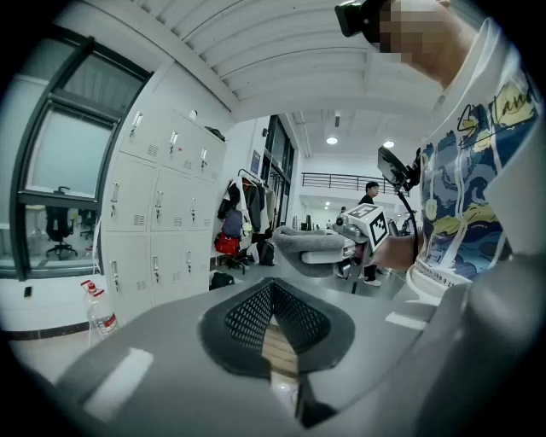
**Is the distance from the camera to the spot at pixel (321, 217) smaller than the distance from the camera to the spot at pixel (263, 115)? (Y/N)**
N

**how far apart the spot at pixel (172, 261) and the spot at pixel (263, 115)
Tell me briefly.**
Somewhere around 2.19 metres.

**Tell me how far into the scene the spot at pixel (172, 261) sits, measured from the camera. Tell me briefly.**
0.81 metres.

